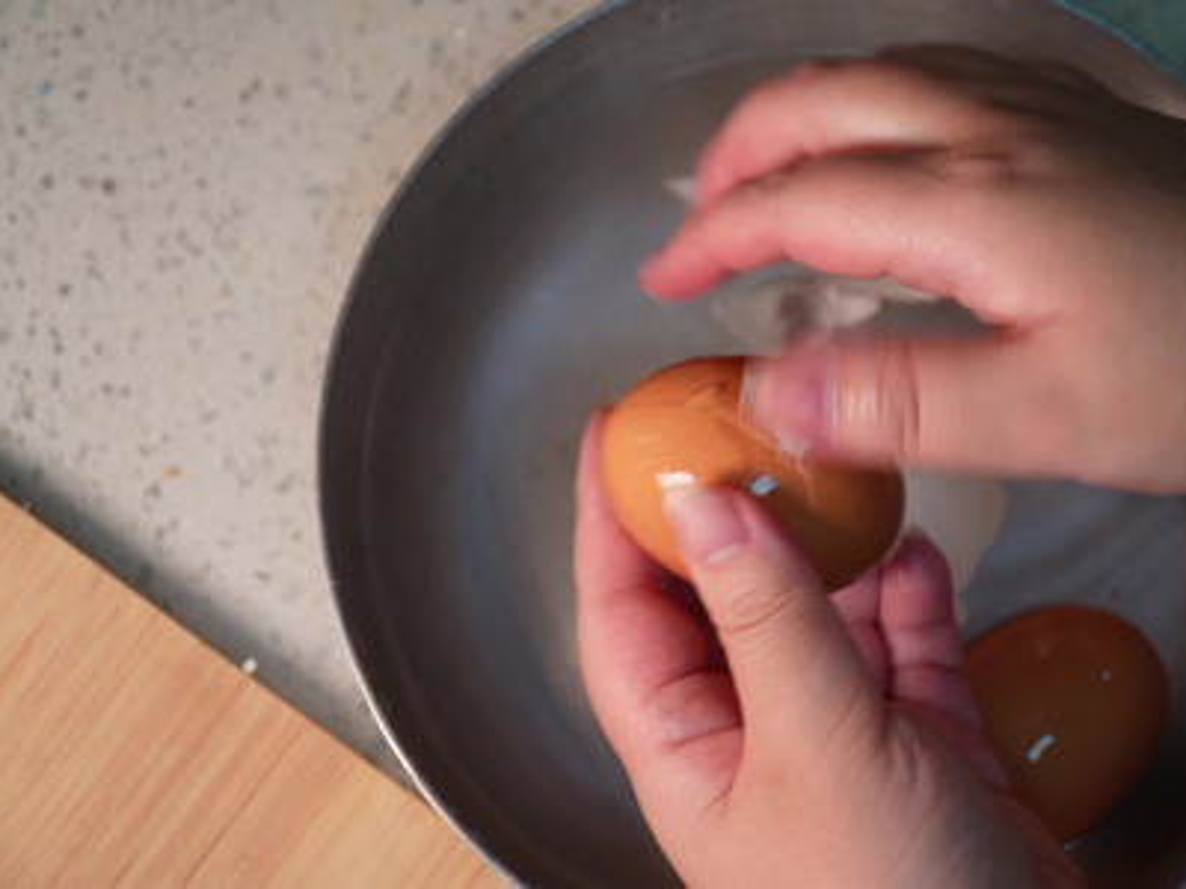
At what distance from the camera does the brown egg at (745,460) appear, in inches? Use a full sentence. The brown egg at (745,460) lies at roughly 10 inches from the camera.
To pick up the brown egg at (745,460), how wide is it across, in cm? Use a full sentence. For the brown egg at (745,460), the width is 4 centimeters.
